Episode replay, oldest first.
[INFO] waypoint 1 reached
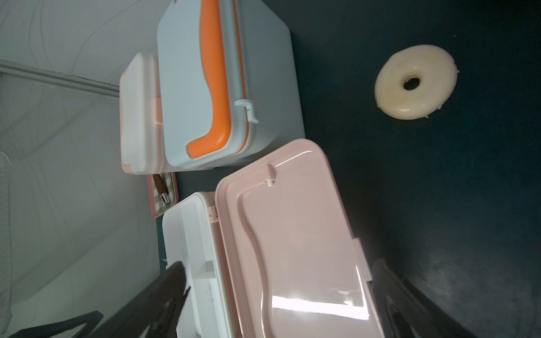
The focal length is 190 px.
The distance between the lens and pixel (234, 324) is 9 inches.
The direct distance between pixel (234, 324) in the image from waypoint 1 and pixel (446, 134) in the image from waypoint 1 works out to 12 inches.
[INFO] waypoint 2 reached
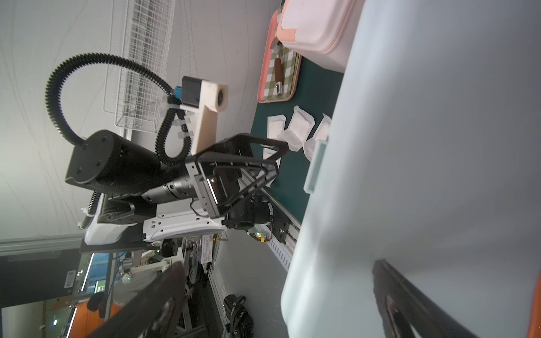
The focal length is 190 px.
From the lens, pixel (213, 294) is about 34 inches away.
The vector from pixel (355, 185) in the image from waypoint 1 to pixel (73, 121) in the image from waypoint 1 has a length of 34 inches.
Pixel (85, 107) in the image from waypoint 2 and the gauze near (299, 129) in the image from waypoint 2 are 24 inches apart.
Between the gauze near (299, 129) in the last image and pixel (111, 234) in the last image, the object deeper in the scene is the gauze near (299, 129) in the last image.
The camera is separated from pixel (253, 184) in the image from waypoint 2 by 8 inches.
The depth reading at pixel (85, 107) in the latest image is 21 inches.
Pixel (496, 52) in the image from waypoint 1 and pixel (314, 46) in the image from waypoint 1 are 8 inches apart.
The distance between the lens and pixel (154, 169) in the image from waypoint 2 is 9 inches.
